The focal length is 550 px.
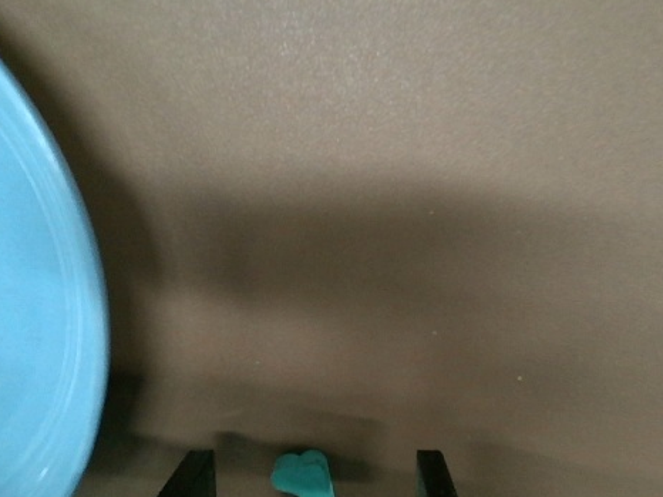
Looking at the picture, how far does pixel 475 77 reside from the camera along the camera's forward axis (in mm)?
141

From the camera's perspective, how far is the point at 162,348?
0.159 meters

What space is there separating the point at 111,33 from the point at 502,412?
149 mm

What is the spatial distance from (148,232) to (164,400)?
0.050 metres

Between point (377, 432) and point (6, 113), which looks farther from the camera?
point (377, 432)

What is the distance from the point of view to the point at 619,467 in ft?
0.527

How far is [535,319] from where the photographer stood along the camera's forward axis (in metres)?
0.153

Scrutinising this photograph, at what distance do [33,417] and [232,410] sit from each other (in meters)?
0.055

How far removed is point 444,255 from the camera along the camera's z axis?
15.1cm

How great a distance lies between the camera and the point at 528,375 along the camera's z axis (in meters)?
0.156

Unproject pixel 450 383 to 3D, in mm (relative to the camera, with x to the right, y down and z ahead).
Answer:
(35, 39, 158)

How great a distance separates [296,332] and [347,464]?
4.5 centimetres

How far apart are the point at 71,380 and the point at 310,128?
9.1 centimetres

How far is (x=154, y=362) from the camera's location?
6.30 inches

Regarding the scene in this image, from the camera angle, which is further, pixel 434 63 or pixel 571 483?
pixel 571 483

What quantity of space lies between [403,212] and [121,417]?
0.103 meters

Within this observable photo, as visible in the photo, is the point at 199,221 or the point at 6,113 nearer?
the point at 6,113

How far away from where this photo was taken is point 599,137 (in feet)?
0.467

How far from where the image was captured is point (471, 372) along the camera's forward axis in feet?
0.515

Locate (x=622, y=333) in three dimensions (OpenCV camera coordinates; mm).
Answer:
(83, 24, 152)

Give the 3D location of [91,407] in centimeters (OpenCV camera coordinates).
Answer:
(-5.9, 3.9, 13.5)
